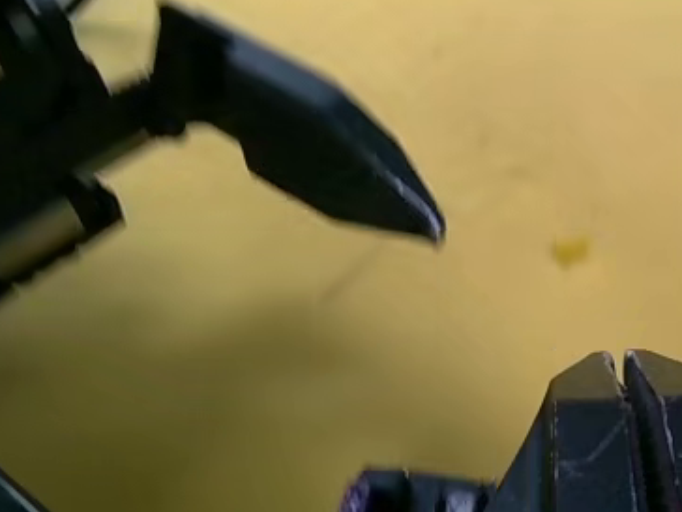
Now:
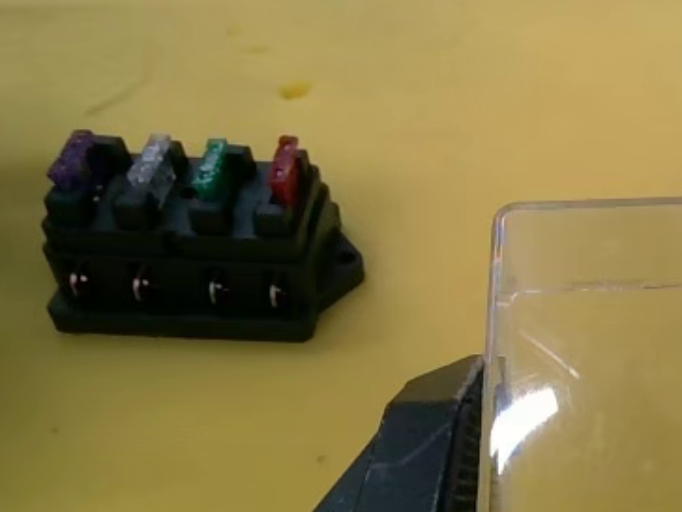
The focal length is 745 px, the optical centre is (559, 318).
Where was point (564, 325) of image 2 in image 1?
out of view
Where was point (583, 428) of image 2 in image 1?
out of view
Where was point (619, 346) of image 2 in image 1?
out of view
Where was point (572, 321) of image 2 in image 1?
out of view
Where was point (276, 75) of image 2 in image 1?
[551, 224]
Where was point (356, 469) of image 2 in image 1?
on the gripper
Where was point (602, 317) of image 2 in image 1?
out of view
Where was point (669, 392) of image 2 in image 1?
out of view
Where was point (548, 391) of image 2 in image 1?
out of view
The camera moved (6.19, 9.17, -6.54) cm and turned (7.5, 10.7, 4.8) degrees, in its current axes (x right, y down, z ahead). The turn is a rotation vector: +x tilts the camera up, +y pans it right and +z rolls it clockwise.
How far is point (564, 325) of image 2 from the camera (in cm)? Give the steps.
In image 1: out of view, so can't triangulate
Estimated depth ~ 11.0 cm
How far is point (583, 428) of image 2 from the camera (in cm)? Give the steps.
In image 1: out of view, so can't triangulate
Estimated depth ~ 9.7 cm
